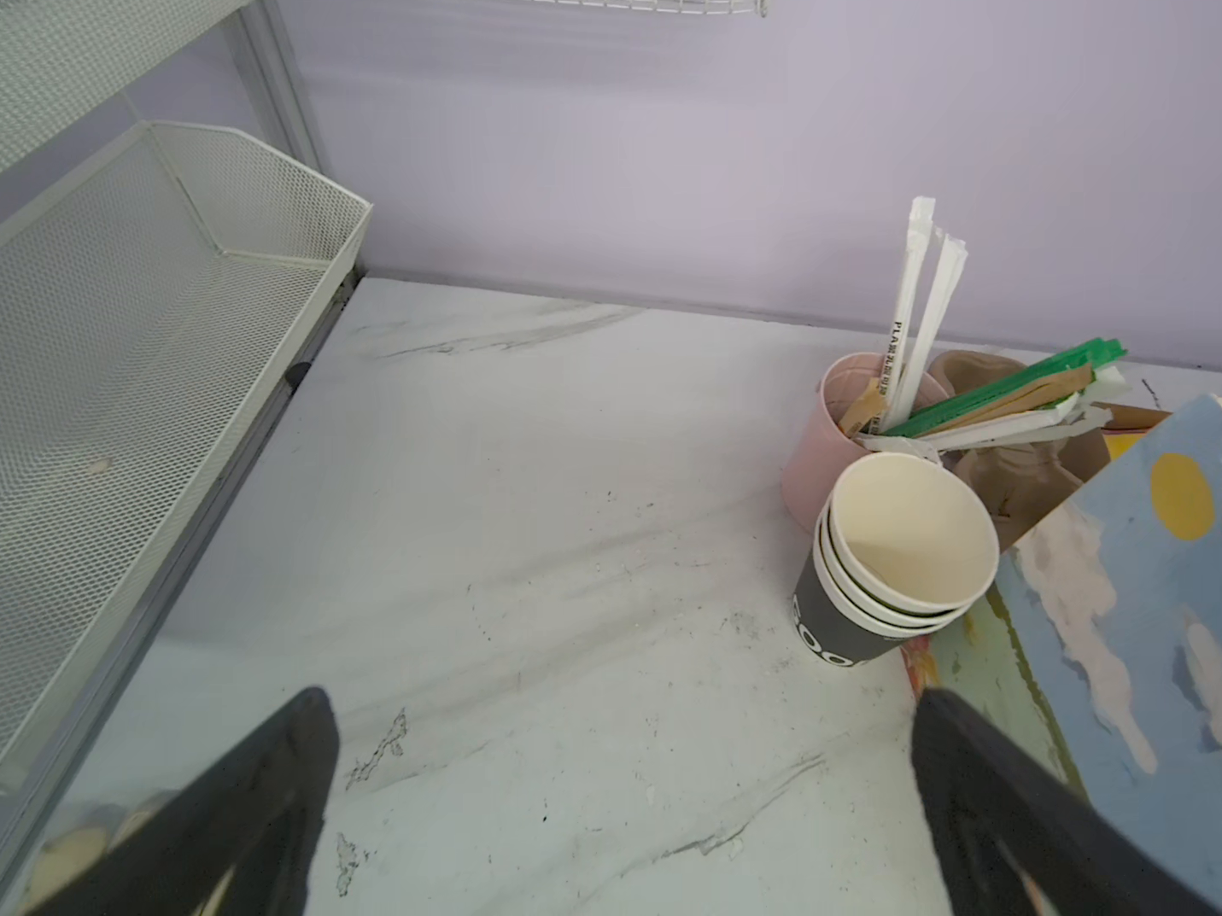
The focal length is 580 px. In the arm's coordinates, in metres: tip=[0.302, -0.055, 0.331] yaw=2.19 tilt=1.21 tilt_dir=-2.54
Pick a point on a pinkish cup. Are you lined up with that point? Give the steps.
Pinkish cup: at (826, 452)
Going straight down, the gripper lands at: (592, 899)
Error right in the picture ≈ 0.155 m
Error up in the picture ≈ 0.224 m
Picture right, in the arm's axes = (cos(yaw), sin(yaw)) = (cos(2.19), sin(2.19)) = (-0.580, 0.814)
Picture up, in the arm's axes = (-sin(yaw), cos(yaw)) = (-0.814, -0.580)
Move = error right * picture right + error up * picture up = 0.155 * (-0.580, 0.814) + 0.224 * (-0.814, -0.580) = (-0.272, -0.004) m
Target = tip + move = (0.302, -0.055) + (-0.272, -0.004) = (0.030, -0.059) m
Length of the move = sqrt((-0.272)^2 + (-0.004)^2) = 0.272 m
Lined up (within 0.02 m)? 0.272 >= 0.02, so no
